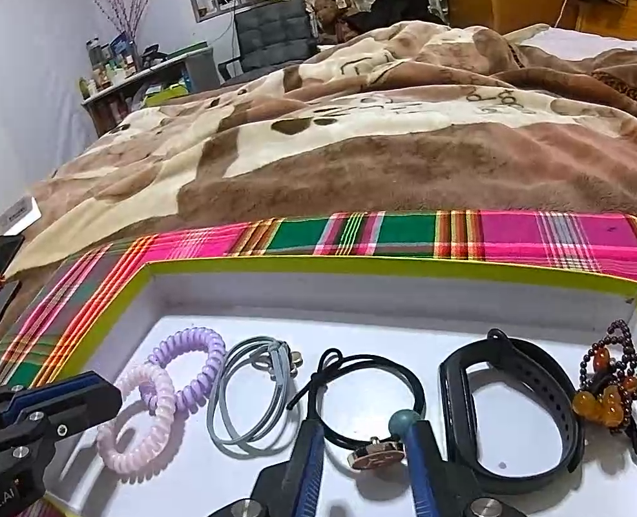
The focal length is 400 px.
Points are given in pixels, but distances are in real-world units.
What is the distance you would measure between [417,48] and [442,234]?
103.6cm

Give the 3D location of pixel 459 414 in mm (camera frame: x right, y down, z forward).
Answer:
(49, 53, 124)

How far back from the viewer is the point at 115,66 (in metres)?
2.102

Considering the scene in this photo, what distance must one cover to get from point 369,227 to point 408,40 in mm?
1068

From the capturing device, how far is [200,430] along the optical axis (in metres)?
0.164

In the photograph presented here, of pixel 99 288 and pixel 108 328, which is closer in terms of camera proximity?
pixel 108 328

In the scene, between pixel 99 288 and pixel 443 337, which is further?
pixel 99 288

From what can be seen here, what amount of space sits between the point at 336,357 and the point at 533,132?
1.713 ft

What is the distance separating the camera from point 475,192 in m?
0.412

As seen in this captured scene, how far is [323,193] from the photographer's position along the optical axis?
1.551 ft

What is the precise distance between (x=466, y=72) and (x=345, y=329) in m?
0.866

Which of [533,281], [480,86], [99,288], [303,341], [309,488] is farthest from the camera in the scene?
[480,86]

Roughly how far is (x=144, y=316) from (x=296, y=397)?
129mm

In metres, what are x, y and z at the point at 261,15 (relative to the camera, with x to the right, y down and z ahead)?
(-0.375, -1.496, 2.078)

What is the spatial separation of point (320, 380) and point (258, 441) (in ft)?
0.125

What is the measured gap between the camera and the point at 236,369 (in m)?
0.188

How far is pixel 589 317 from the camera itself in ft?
0.491

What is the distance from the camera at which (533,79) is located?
2.516ft

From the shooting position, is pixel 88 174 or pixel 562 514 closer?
pixel 562 514

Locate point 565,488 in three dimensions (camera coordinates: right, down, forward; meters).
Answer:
(0.088, 0.079, 0.104)

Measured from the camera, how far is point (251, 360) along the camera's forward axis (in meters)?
0.190

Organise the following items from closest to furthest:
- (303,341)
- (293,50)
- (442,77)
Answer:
(303,341)
(442,77)
(293,50)

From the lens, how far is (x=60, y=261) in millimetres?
560
